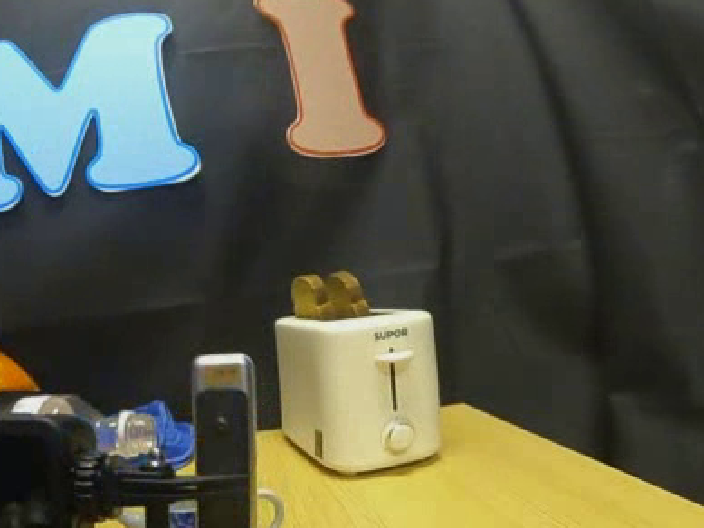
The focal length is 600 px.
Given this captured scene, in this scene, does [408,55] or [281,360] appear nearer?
[281,360]

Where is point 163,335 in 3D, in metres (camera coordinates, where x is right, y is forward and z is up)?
(-0.238, 0.703, -0.103)

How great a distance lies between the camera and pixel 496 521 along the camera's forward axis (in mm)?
399

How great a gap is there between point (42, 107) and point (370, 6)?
0.55 metres

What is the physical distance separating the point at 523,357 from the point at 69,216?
67.9cm

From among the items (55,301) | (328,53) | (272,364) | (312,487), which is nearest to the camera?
(312,487)

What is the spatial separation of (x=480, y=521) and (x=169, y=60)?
739 millimetres

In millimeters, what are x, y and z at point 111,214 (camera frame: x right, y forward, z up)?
(-304, 695, 77)

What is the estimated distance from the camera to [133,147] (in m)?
0.72

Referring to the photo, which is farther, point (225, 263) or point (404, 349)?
point (225, 263)

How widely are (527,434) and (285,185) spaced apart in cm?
47.0

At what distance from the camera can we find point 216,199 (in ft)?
2.44

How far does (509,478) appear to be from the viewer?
0.49 m

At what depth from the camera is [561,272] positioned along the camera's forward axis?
84.7 centimetres

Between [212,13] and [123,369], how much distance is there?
609 millimetres

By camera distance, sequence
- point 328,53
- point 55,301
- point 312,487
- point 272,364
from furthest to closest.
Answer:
point 328,53
point 272,364
point 55,301
point 312,487

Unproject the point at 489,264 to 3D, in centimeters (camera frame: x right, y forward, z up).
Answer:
(20.7, 84.8, 0.3)

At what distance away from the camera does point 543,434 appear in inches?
32.51

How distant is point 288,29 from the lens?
824 mm

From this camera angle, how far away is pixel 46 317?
2.145ft

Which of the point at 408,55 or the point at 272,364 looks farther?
the point at 408,55

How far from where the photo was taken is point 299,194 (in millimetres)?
786

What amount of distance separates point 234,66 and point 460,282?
471 millimetres
